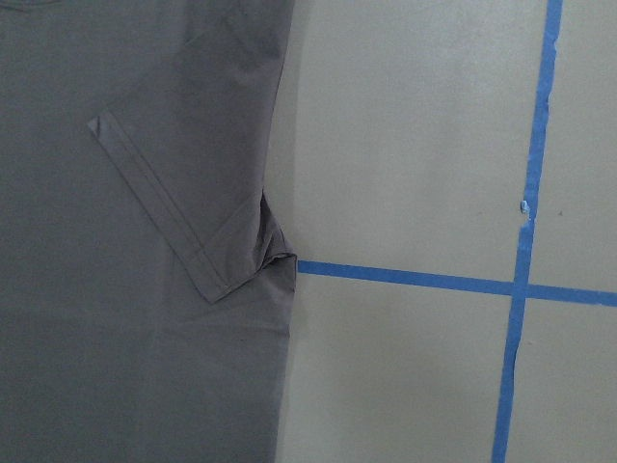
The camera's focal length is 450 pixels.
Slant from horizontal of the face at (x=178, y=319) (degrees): 1
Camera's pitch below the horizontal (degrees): 82
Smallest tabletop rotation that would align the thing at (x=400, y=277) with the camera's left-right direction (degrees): 5
